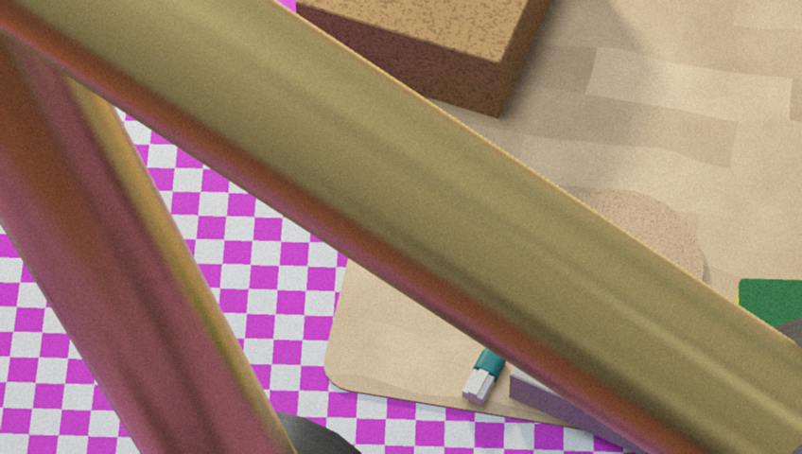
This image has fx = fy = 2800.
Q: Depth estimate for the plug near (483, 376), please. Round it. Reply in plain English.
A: Depth: 1.4 m.
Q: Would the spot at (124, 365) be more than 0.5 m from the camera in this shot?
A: Yes
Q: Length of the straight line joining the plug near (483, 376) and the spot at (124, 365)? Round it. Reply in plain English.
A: Roughly 0.4 m in a straight line.
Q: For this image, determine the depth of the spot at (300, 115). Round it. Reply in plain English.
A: That's 0.9 m.
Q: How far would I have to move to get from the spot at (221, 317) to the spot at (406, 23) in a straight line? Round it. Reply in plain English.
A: My estimate is 0.4 m.
